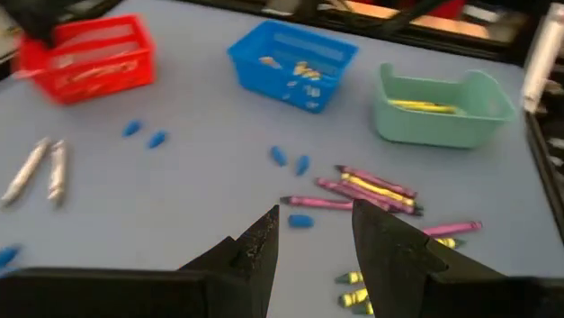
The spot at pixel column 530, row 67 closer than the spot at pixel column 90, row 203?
No

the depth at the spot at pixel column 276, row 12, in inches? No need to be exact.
22 inches

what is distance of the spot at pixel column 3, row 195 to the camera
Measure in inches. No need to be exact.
11 inches

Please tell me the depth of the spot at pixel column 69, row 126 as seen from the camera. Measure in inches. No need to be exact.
14 inches

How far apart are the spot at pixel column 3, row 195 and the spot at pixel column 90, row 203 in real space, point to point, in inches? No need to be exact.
3 inches

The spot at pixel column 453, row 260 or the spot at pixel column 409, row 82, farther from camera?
The spot at pixel column 409, row 82

